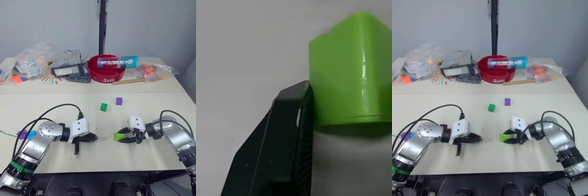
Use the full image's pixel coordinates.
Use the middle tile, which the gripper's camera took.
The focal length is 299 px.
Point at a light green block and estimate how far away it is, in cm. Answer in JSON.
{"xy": [357, 71], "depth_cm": 8.2}
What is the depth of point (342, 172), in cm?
9.1
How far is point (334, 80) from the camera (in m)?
0.087
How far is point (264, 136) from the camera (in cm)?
6.7
